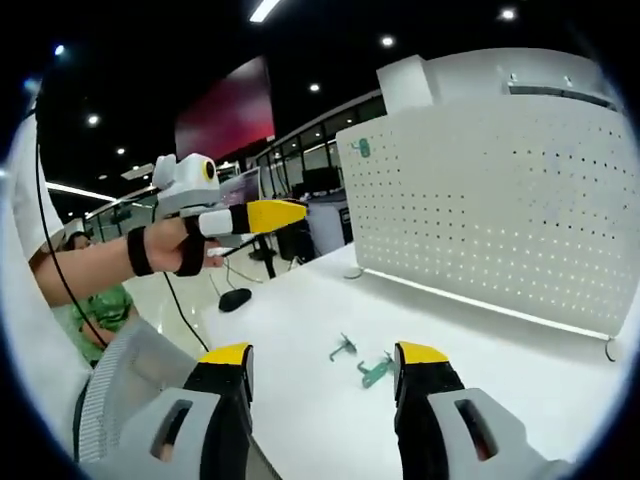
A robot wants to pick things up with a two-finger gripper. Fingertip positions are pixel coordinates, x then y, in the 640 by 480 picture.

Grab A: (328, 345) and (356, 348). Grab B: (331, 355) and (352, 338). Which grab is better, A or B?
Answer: B

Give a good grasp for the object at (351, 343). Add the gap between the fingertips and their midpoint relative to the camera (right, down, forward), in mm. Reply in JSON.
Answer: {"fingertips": [[320, 349], [368, 342]], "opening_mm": 79, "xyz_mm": [35, 162, 317]}

